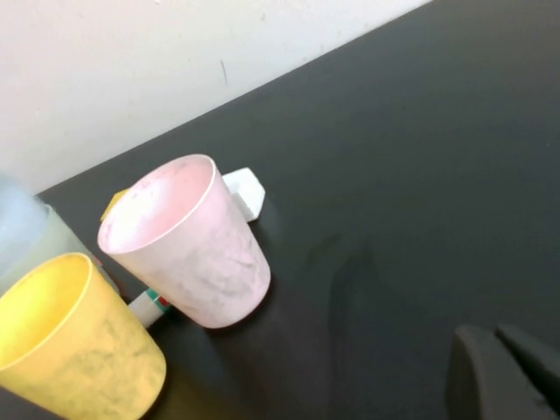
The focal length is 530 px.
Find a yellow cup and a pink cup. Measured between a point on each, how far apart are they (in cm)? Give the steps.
Yellow cup: pixel (79, 356), depth ≈ 21.9 cm
Pink cup: pixel (178, 231), depth ≈ 22.5 cm
Gap across the image ≈ 6.4 cm
Depth gap = 22.5 - 21.9 = 0.6 cm
Total distance = sqrt(gap across the image^2 + depth gap^2) = sqrt(6.4^2 + 0.6^2) = 6.4 cm
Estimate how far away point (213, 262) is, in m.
0.24
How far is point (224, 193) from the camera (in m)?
0.25
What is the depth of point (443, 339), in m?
0.21
